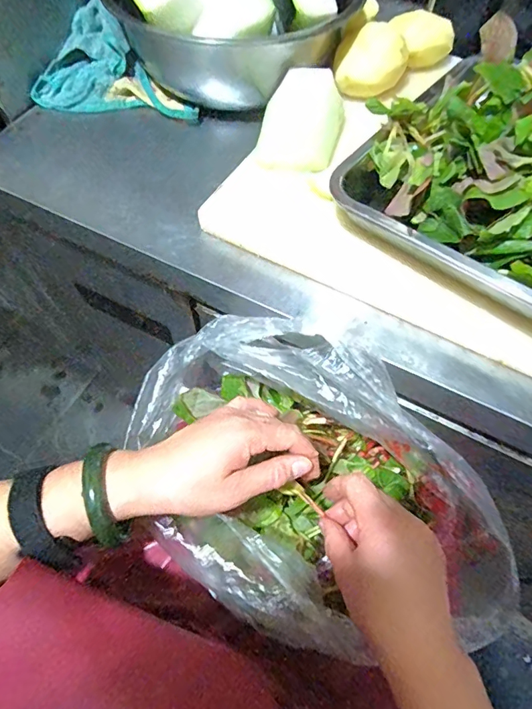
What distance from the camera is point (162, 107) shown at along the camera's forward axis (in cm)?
52.3

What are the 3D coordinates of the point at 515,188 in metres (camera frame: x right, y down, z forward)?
(0.185, -0.123, 0.331)

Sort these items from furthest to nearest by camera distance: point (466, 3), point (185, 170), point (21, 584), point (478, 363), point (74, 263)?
point (74, 263) → point (466, 3) → point (185, 170) → point (478, 363) → point (21, 584)

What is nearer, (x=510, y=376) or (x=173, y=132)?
(x=510, y=376)

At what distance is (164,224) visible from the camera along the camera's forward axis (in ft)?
1.464

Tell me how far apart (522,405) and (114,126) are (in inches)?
20.33

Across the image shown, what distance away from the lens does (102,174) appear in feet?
1.571

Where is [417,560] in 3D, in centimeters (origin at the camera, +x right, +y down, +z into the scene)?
(9.7, 13.3, 28.8)

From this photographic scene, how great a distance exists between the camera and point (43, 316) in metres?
1.141

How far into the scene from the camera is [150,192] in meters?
0.469

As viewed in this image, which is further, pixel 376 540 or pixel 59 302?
pixel 59 302

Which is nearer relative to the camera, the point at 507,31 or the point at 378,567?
the point at 378,567

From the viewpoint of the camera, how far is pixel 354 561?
0.986ft

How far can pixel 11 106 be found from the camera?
1.691 ft

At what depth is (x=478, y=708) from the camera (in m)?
0.255

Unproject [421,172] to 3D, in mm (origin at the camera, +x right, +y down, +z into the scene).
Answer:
(123, -144, 353)

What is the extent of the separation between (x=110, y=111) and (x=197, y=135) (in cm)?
11.8

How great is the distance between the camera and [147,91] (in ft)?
1.732

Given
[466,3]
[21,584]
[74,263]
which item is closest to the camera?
[21,584]

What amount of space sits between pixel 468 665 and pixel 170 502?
20.9cm

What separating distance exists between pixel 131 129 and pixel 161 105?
1.79 inches

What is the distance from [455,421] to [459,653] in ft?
0.600

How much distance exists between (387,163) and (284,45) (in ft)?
0.588
